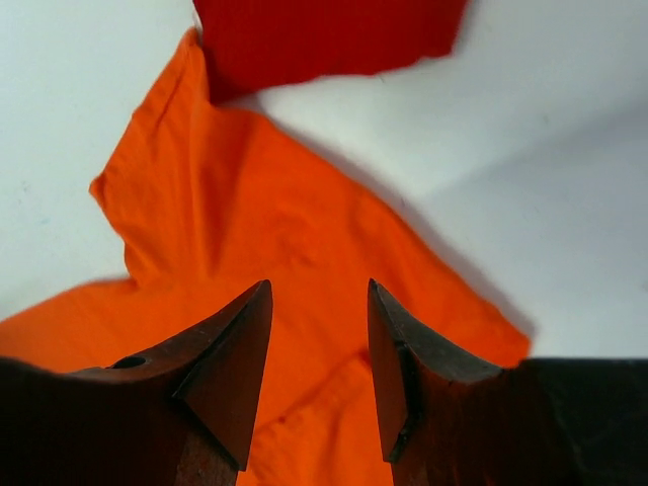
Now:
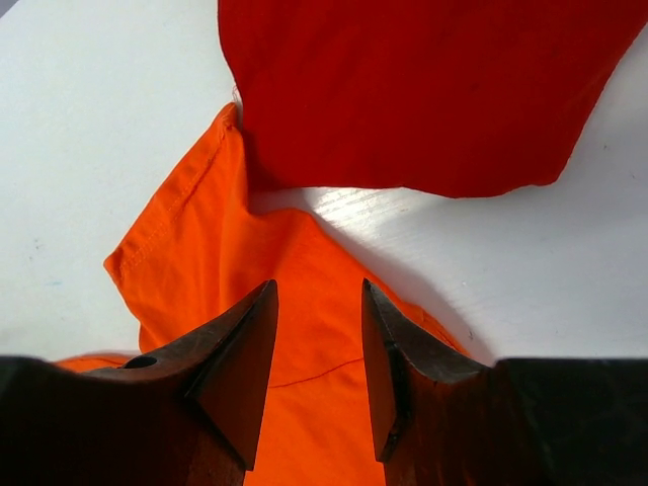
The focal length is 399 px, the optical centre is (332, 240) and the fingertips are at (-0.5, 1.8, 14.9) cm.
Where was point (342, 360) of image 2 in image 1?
[301, 244]
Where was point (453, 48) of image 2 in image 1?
out of view
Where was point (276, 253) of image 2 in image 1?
[239, 155]
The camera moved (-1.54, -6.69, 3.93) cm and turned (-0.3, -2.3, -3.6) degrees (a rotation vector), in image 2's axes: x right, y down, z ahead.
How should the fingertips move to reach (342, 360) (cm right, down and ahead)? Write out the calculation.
Match in image 1: (301, 244)
Lens distortion: small
With the camera's turn undone = (301, 244) rotated by (0.3, 2.3, 3.6) degrees = (317, 240)
Parallax in y = 240 - 360 = -120 px
Pixels from centre = 240 - 240 = 0 px
Depth = (focal length * move down - pixels from centre * move ahead) / parallax = (399 * (-6.69) - 0 * 3.93) / (-120) = (-2669.31 - 0) / (-120) = -2669.31 / (-120) = 22.2 cm
Right of the camera = (x - centre x) * depth / focal length = (342 - 332) * 22.2 / 399 = 0.6 cm
Down from the camera = (y - centre y) * depth / focal length = (360 - 240) * 22.2 / 399 = 6.7 cm
From the fingertips = (right, down, depth) - fingertips = (0.6, 6.7, 22.2) - (-0.5, 1.8, 14.9) = (1.1, 4.9, 7.3) cm
Between the fingers? no
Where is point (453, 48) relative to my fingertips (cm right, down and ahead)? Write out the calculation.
Match in image 1: out of view, so can't triangulate
Depth ≈ 14.6 cm
Right of the camera = (x - centre x) * depth / focal length = (453 - 332) * 14.6 / 399 = 4.4 cm
Down from the camera = (y - centre y) * depth / focal length = (48 - 240) * 14.6 / 399 = -7.0 cm
From the fingertips = (right, down, depth) - fingertips = (4.4, -7.0, 14.6) - (-0.5, 1.8, 14.9) = (4.9, -8.8, -0.3) cm
Between the fingers? no
